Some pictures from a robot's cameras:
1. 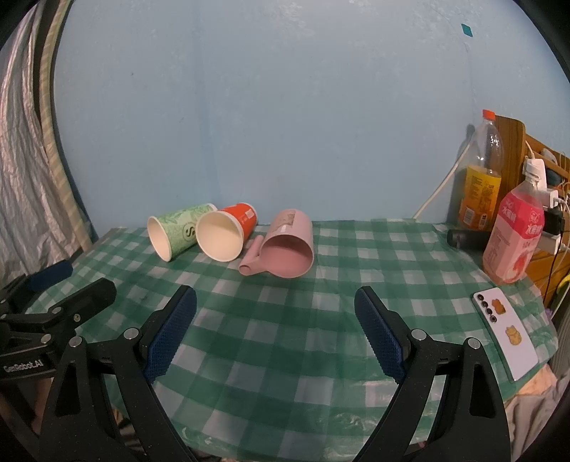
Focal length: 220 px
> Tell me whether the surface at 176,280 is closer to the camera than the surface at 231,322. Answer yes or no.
no
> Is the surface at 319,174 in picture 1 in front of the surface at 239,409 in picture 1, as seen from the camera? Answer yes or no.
no
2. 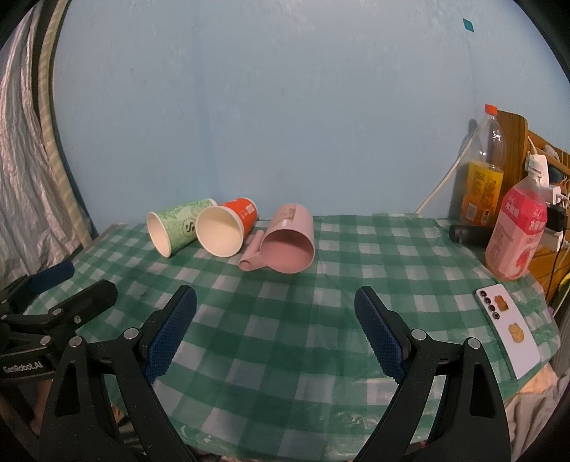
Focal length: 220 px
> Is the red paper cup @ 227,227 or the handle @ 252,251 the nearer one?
the handle
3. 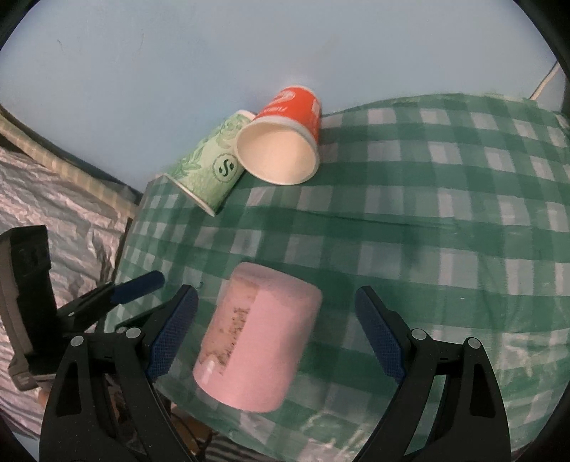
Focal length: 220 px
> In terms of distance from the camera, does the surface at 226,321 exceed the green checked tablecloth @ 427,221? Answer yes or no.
no
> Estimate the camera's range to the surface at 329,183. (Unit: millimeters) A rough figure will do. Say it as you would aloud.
two hundred eighteen millimetres
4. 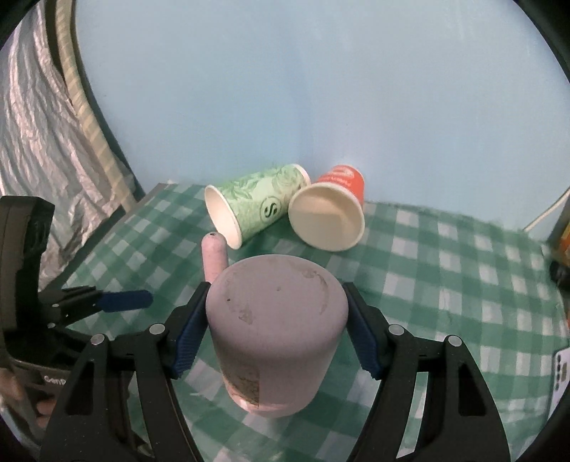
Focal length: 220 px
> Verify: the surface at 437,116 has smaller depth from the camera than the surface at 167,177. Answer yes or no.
yes
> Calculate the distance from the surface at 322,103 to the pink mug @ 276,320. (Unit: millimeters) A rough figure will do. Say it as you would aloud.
two hundred sixty-six millimetres
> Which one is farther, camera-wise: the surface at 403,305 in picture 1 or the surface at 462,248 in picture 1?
the surface at 462,248 in picture 1
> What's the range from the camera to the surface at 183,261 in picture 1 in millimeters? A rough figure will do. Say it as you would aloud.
three hundred sixty-six millimetres
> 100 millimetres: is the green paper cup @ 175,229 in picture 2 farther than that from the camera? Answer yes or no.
yes
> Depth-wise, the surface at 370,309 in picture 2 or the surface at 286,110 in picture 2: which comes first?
the surface at 370,309 in picture 2
